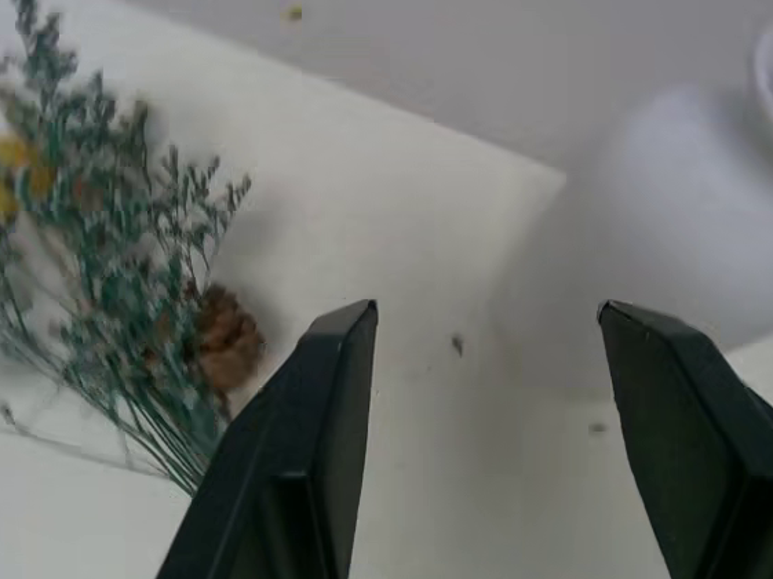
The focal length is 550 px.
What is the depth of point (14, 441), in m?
0.187
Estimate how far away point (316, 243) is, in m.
0.244
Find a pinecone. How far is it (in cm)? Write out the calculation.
Position in the image: (230, 352)
Edges: (204, 294), (244, 381)
Apparent size = sqrt((244 - 204)**2 + (381 - 294)**2) = 96 px
True size ~ 3.5 cm
Depth = focal length * true size / apparent size = 550 * 3.5 / 96 = 20.1 cm
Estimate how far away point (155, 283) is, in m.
0.193
